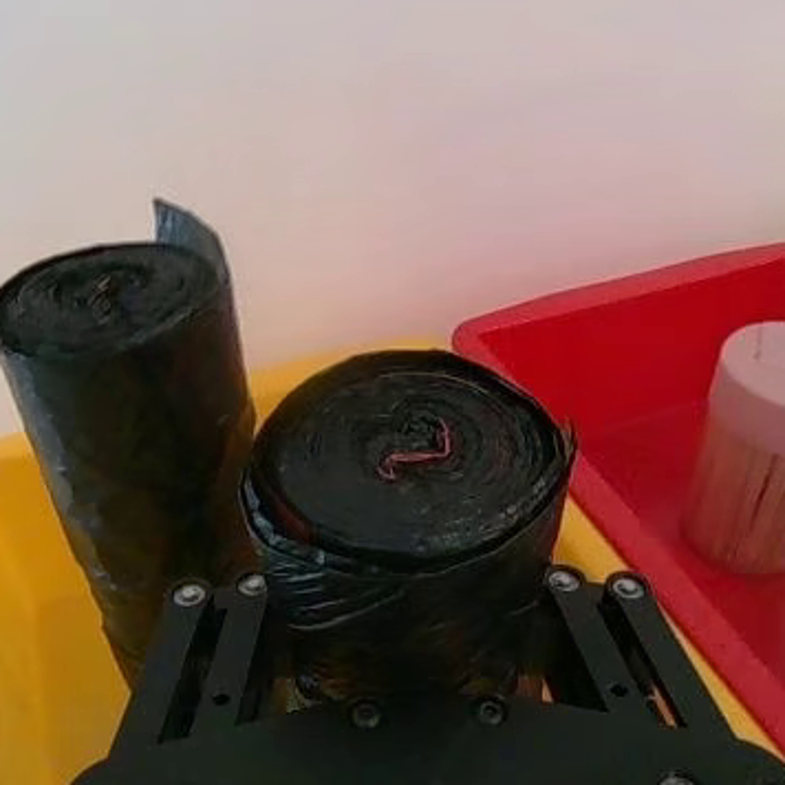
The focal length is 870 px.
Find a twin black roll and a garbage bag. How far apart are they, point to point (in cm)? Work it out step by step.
Twin black roll: pixel (117, 400), depth ≈ 17.5 cm
Garbage bag: pixel (404, 466), depth ≈ 13.9 cm
Difference in the image plane ≈ 5.8 cm
Depth difference = 17.5 − 13.9 = 3.6 cm
Straight-line distance = √(difference in the image plane² + depth difference²) = √(5.8² + 3.6²) = 6.8 cm
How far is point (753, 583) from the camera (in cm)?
34.7
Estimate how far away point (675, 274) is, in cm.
39.0
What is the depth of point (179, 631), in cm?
14.4
